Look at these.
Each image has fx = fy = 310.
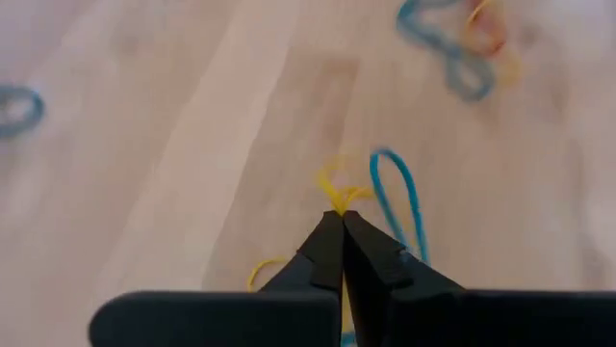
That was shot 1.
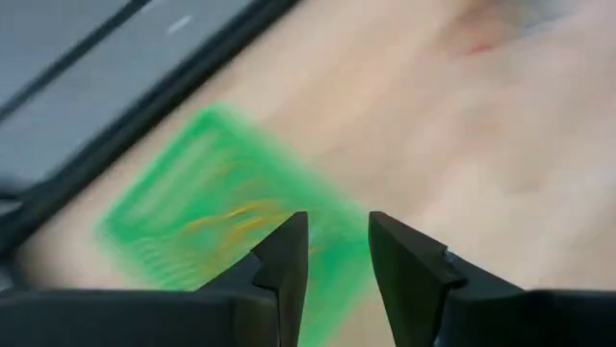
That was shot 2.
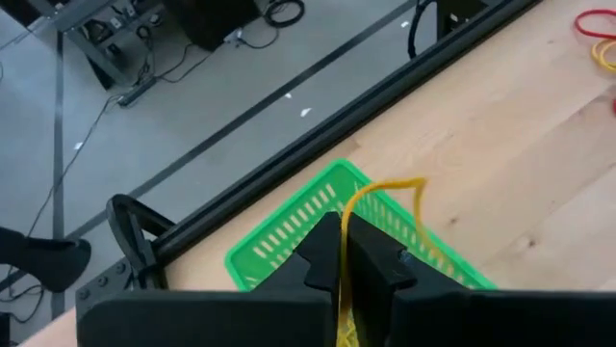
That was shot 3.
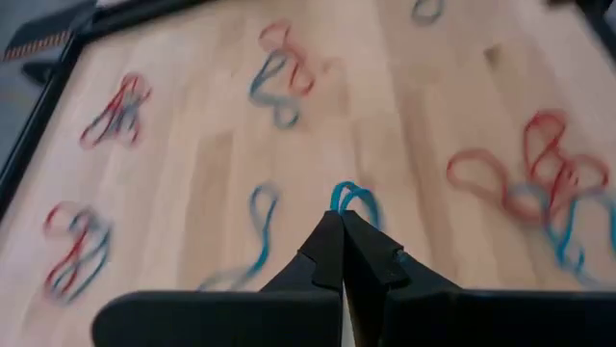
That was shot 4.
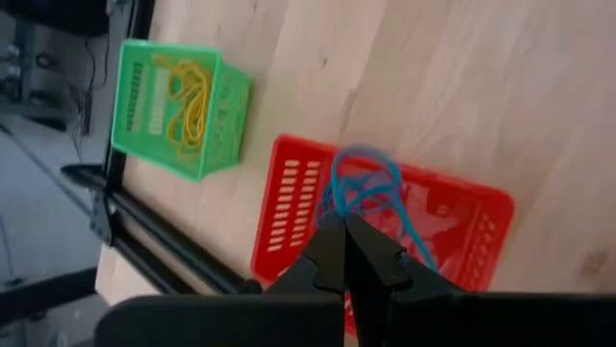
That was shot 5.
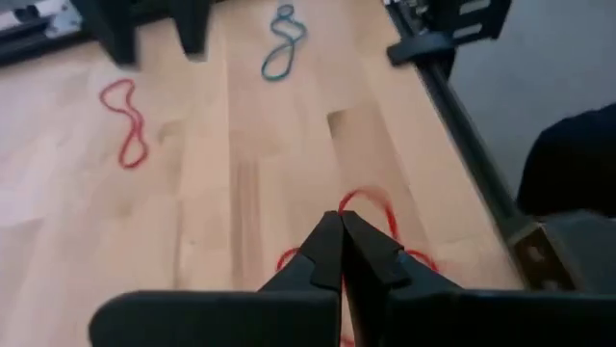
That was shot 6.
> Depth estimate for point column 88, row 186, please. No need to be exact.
30 cm
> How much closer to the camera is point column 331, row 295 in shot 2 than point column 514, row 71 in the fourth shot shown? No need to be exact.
7 cm
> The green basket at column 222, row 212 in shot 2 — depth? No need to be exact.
24 cm
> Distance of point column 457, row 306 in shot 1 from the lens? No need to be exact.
4 cm
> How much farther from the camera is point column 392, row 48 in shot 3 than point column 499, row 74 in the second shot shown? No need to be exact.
134 cm
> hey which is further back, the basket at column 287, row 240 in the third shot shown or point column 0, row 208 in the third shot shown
Point column 0, row 208 in the third shot shown
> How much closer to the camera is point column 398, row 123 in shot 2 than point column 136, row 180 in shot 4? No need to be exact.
13 cm
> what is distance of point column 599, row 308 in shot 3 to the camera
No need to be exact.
3 cm
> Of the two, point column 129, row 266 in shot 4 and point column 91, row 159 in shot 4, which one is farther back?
Point column 91, row 159 in shot 4
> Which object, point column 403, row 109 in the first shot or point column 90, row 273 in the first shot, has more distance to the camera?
Point column 403, row 109 in the first shot
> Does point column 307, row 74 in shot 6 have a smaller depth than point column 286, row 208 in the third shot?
No
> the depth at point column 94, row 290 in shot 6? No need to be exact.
24 cm
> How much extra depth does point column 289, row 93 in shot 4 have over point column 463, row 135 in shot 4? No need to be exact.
9 cm
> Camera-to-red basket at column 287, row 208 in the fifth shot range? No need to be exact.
25 cm
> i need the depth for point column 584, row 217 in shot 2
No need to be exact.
22 cm
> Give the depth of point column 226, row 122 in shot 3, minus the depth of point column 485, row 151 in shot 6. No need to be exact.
146 cm
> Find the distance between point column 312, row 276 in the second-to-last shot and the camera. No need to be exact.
6 cm
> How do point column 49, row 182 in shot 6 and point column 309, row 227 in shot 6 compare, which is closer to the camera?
Point column 309, row 227 in shot 6
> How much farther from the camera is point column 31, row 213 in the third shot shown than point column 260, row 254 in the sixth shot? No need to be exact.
158 cm
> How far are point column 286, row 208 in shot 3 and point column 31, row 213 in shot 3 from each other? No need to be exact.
227 cm
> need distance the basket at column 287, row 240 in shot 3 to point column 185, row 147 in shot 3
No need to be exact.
161 cm
